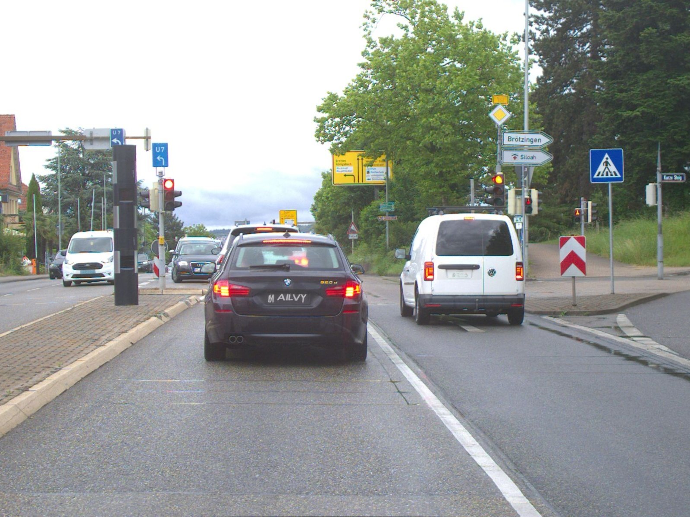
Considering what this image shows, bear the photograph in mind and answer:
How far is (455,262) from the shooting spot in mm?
23336

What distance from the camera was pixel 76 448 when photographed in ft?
32.6

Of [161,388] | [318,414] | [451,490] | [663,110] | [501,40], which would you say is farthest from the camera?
[663,110]

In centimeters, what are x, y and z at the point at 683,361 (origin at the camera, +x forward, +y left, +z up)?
(1742, -397, -120)

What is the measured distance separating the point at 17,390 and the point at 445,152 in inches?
2389

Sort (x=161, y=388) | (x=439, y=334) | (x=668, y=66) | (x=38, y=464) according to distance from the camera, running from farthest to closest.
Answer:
1. (x=668, y=66)
2. (x=439, y=334)
3. (x=161, y=388)
4. (x=38, y=464)

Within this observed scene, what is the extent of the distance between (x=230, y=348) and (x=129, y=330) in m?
4.17

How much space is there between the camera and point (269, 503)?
26.9 ft

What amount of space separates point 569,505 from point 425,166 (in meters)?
63.6

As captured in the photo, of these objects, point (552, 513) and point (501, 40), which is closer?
point (552, 513)

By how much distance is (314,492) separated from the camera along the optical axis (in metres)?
8.67

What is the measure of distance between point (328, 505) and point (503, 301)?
50.7 feet

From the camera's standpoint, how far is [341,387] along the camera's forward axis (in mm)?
14247

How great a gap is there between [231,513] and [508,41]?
202 ft

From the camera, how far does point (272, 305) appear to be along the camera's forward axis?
50.8 feet

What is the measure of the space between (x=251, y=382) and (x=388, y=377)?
1549 mm

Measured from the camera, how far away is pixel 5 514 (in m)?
7.78

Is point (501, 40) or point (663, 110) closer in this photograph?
point (501, 40)

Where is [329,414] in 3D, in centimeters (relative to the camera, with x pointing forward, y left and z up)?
(1221, 13, -128)

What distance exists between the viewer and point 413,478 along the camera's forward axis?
911 cm

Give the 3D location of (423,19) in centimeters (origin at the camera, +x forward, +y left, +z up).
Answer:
(7190, -381, 1158)

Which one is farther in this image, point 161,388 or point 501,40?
point 501,40

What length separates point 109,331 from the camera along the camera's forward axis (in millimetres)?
19952
